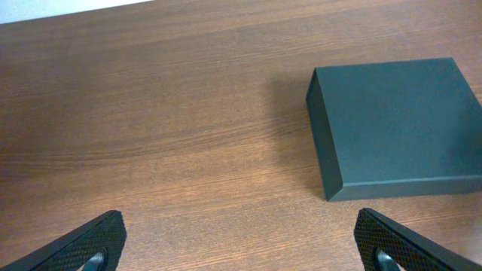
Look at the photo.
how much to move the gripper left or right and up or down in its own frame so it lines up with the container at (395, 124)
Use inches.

Right: 7.9 inches and down: 2.1 inches.

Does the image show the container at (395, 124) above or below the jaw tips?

Above.

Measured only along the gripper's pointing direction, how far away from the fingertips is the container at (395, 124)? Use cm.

21.9 centimeters.

